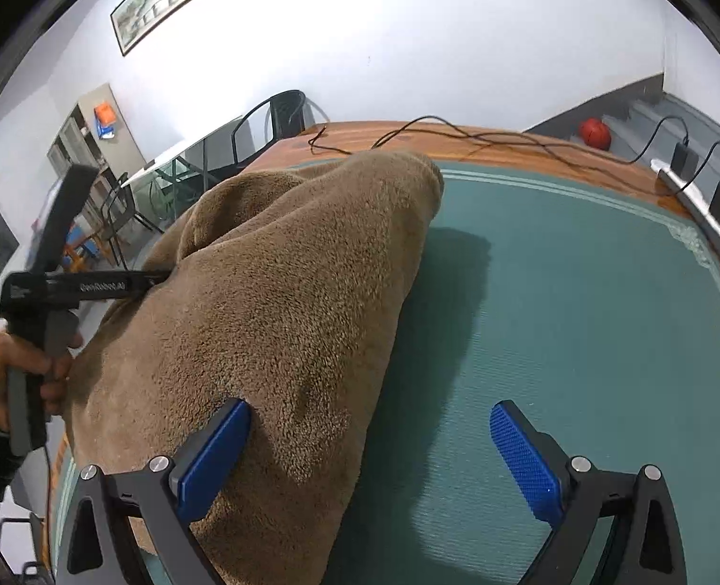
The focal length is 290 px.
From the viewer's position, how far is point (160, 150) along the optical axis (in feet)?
7.382

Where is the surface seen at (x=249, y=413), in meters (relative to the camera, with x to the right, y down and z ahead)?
(-0.043, 0.045, 0.099)

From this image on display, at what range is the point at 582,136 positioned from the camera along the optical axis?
1280mm

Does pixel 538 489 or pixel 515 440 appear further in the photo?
pixel 515 440

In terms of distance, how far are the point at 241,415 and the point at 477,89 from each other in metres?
1.961

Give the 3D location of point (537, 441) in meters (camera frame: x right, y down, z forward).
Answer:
(0.056, 0.046, 0.071)

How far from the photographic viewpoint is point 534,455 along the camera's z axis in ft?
0.216

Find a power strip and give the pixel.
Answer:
(698,206)

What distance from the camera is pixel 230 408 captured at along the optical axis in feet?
0.304

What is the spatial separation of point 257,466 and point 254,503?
1.5 centimetres

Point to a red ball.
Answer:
(594, 132)

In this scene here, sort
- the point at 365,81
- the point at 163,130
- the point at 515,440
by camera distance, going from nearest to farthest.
the point at 515,440
the point at 365,81
the point at 163,130

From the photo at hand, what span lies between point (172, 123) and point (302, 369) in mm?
3066

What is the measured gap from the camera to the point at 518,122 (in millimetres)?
1434

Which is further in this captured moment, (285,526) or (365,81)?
(365,81)

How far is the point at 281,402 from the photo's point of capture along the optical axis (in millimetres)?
104

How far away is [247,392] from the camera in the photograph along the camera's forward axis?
104 millimetres

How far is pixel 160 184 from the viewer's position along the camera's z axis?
7.395 feet
